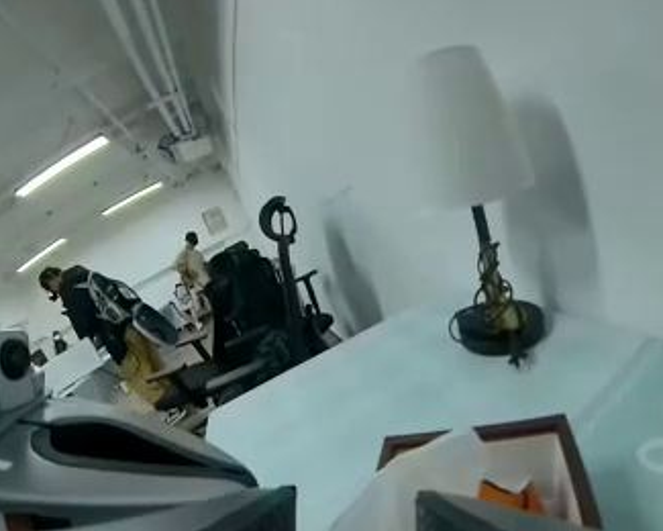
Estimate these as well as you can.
### The spot at 247,262 is how far from the camera? Reply in plain English.
I'd estimate 1.91 metres.

### Find the distance between the tissue box at pixel 492,436 and the camera. Reply in plain English.
Looks like 0.16 metres.

### What's the distance to the spot at 121,252 from the camera position? Reply in plain English.
About 4.32 metres from the camera.

### The spot at 386,419 nearer to the lens than the spot at 192,225?
yes

### What distance is the spot at 143,205 from the camera at? Reply in plain English.
It's roughly 4.41 metres from the lens.

### distance from camera to the spot at 333,258? Reply in plain English.
Around 1.53 metres.

### How far is it from the tissue box at pixel 492,436 over to the spot at 386,419? Reply in plain English.
Somewhere around 0.20 metres.

### Measure the straight-line distance from the spot at 143,205 to the spot at 121,252. Reply in plain English.
0.77 metres or so.

